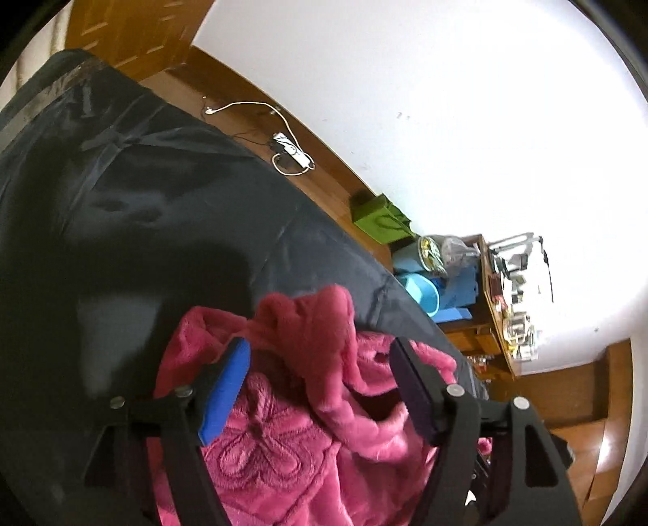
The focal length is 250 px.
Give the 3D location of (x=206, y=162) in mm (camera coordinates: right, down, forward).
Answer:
(-106, -103, 194)

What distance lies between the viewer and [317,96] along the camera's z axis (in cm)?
96.9

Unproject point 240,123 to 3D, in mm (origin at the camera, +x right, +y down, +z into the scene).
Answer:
(-410, -764, 1036)

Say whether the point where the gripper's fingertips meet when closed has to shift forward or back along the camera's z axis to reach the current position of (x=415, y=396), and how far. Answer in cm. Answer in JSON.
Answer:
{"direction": "back", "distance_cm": 5.3}

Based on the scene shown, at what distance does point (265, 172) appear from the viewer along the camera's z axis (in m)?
0.23

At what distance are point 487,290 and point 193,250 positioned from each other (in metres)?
1.43

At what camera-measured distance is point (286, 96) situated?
1.00 metres

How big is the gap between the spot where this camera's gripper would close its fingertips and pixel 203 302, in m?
0.10

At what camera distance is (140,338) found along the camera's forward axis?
0.14 metres

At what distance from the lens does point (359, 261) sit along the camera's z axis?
11.50 inches

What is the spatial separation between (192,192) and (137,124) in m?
0.10

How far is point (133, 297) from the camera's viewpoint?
5.48 inches

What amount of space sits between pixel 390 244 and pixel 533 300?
4.583 feet

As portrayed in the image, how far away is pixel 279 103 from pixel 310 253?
1186 millimetres

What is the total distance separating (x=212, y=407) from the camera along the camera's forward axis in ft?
0.21

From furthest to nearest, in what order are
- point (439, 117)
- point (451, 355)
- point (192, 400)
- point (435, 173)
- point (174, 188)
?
1. point (435, 173)
2. point (439, 117)
3. point (451, 355)
4. point (174, 188)
5. point (192, 400)

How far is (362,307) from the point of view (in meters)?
0.28

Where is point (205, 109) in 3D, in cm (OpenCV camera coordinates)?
(-56.2, -79.9, 90.4)

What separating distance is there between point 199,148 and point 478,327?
162.7 centimetres

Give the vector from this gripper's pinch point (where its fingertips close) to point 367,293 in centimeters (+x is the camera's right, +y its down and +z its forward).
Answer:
(5.3, -1.3, 15.9)

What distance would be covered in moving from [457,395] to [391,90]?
1.19 metres

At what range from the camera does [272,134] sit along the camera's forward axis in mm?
1150

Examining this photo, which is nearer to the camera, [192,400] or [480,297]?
[192,400]

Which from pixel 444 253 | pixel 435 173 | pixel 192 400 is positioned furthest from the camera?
pixel 444 253

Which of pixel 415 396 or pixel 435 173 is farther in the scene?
pixel 435 173

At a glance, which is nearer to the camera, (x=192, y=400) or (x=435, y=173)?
(x=192, y=400)

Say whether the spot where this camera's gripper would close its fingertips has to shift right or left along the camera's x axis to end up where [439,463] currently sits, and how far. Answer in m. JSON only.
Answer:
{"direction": "right", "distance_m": 0.029}
